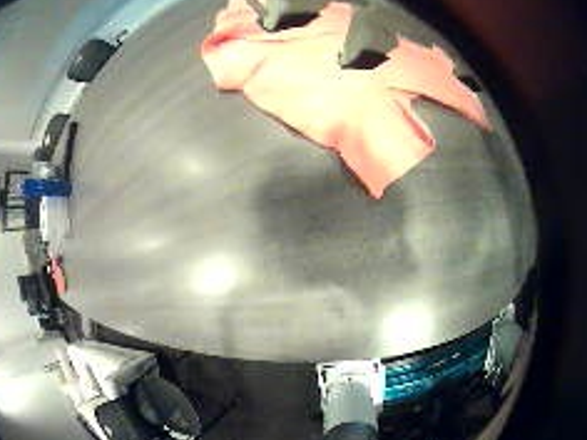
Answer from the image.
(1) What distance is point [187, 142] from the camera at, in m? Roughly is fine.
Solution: 0.31 m
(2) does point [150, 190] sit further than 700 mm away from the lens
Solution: No
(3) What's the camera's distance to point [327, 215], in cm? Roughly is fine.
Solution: 27 cm
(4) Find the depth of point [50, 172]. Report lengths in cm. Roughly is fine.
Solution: 35 cm
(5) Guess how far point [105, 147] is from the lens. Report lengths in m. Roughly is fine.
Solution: 0.37 m
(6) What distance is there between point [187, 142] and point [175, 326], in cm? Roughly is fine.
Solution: 37 cm
